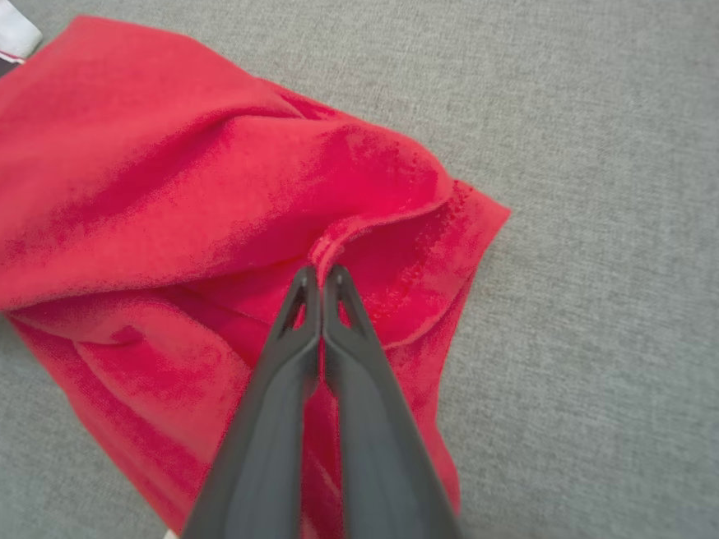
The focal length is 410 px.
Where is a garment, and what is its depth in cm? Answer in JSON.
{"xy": [104, 197], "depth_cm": 10.0}
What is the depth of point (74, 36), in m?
0.116
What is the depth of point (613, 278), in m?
0.124
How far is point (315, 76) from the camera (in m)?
0.173
